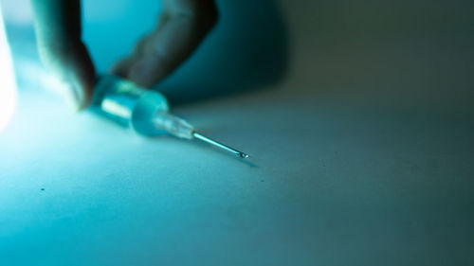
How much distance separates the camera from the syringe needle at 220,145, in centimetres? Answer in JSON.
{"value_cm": 17.2}
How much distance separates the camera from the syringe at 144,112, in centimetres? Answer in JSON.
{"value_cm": 19.2}
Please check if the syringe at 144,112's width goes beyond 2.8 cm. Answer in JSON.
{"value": false}
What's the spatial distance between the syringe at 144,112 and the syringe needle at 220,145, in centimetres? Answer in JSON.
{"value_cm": 3.3}
